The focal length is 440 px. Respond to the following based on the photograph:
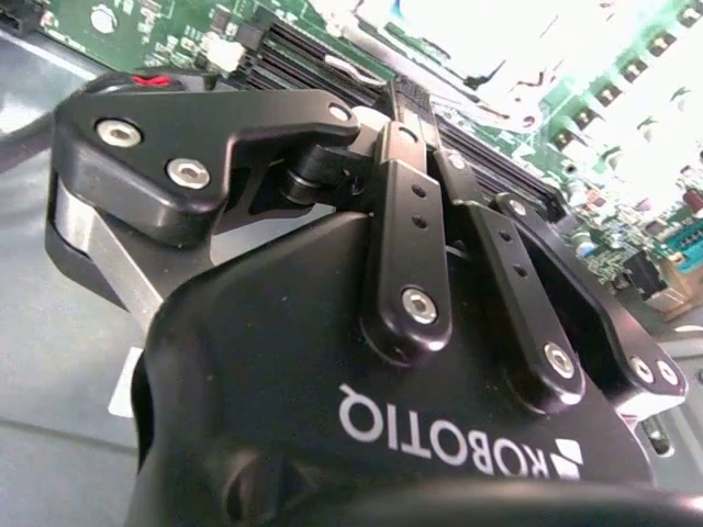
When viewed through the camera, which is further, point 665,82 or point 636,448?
point 665,82

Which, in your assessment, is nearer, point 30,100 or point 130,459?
point 130,459

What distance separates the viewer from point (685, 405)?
6.47 inches

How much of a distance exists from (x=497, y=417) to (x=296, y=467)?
0.104ft

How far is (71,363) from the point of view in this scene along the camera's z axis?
9.2 centimetres

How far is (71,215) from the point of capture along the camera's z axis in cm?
7.3

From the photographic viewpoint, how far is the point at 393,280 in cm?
6.7

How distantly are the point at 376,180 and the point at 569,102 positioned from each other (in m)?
0.108

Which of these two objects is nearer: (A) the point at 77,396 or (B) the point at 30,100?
(A) the point at 77,396

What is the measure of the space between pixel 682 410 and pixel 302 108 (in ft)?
0.580

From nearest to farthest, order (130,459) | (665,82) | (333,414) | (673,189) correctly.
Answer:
(333,414), (130,459), (665,82), (673,189)

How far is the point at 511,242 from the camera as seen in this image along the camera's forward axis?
0.299 ft

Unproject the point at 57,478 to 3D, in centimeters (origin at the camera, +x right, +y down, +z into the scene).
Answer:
(-5.4, 4.0, 7.9)

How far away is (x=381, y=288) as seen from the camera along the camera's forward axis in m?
0.064

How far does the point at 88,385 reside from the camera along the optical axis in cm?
9.1

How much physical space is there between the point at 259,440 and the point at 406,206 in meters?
0.052

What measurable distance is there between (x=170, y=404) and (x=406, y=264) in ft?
0.131

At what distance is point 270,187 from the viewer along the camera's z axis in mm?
105

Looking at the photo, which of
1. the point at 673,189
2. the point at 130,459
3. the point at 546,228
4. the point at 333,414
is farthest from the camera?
the point at 673,189

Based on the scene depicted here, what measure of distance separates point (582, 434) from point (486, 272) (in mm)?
31

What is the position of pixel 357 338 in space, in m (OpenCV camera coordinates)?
(0.001, 0.011, 0.063)

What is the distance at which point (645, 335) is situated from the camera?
0.093 meters

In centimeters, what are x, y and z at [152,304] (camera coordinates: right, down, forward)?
(-3.1, 0.6, 6.7)
